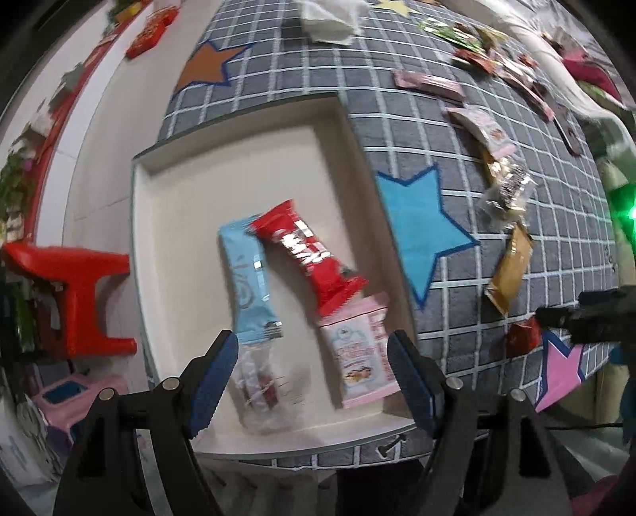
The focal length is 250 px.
[request] Okay, the white tray at (167, 206) versus the red snack bar at (308, 254): which one's closer to the camera?
[reply] red snack bar
[request] Range to the pink packet at (359, 357)? In cm, please. Just the number.
[reply] 17.0
[request] Tell me the distance between the camera and the point at (202, 297). In cm, please. Just the number.
[reply] 19.8
[request] Estimate the distance between the camera and the light blue packet at (249, 286). In cm, please. Just the number.
[reply] 18.1
[request] what is distance of the point at (247, 461) to the camera
In cm, please. Just the number.
[reply] 18.1
[request] distance from the point at (128, 299) to the white tray at (167, 206)? In cm, please. Just the number.
[reply] 84.1
